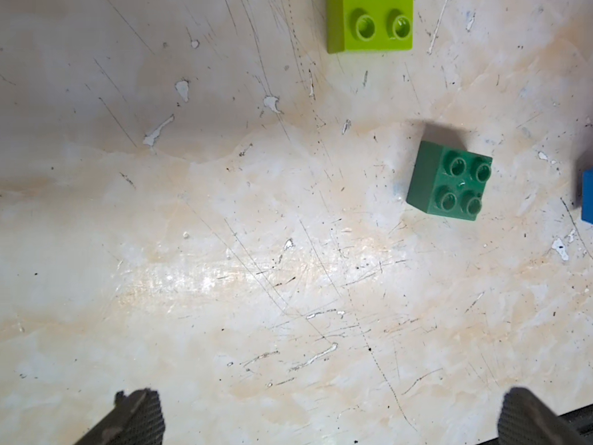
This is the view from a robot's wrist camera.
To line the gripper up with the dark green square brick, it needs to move 6.0 cm to the right.
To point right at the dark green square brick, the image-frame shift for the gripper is up.
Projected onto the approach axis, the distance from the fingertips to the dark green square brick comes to 10.6 cm.
